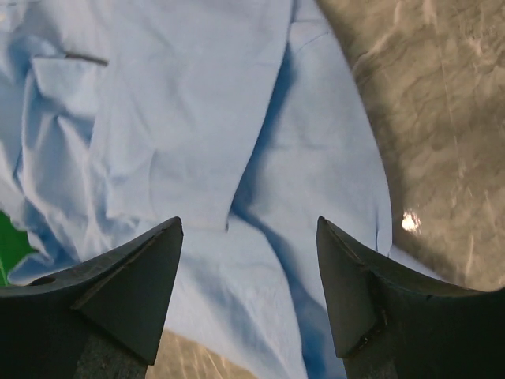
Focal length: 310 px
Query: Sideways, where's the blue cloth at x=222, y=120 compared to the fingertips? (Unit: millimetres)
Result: left 21
